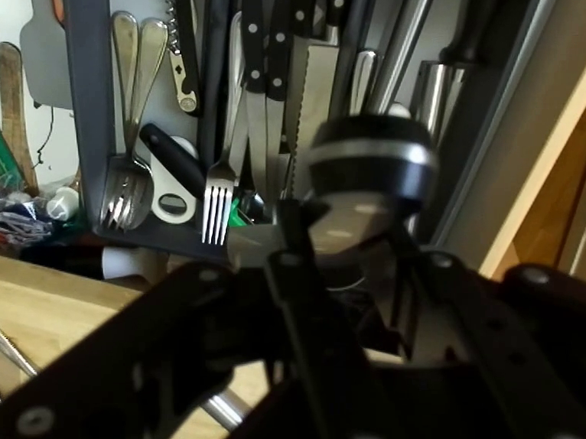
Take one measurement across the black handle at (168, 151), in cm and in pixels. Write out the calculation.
Actual size ≈ 8.1 cm
Opposite edges: (143, 126), (204, 187)
Apparent size = √((204 - 143)² + (187 - 126)²) = 86 px
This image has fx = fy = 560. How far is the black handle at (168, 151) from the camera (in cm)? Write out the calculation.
Distance from the camera = focal length · actual size / apparent size = 560 · 8.1 / 86 = 52.7 cm
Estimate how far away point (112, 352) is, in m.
0.10
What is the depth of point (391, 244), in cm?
14.0
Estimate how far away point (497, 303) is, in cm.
10.4
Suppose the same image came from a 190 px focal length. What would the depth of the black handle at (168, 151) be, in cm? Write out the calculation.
Distance from the camera = focal length · actual size / apparent size = 190 · 8.1 / 86 = 17.9 cm
